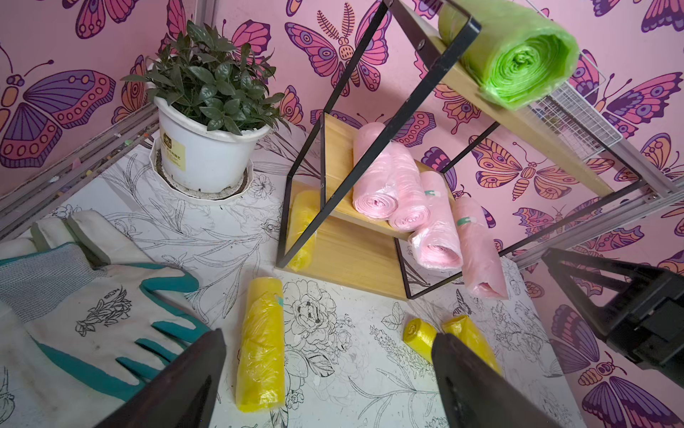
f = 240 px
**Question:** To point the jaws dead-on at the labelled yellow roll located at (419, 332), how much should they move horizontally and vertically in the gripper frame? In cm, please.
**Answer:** 15.5 centimetres right / 28.2 centimetres down

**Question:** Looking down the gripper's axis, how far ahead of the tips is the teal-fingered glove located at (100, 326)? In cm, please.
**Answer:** 10.4 centimetres

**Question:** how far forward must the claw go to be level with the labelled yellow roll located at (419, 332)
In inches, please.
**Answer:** 8.8 inches

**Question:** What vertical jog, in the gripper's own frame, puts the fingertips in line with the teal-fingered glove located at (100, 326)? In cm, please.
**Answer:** 12.0 centimetres down

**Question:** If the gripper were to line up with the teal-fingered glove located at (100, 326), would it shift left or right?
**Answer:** left

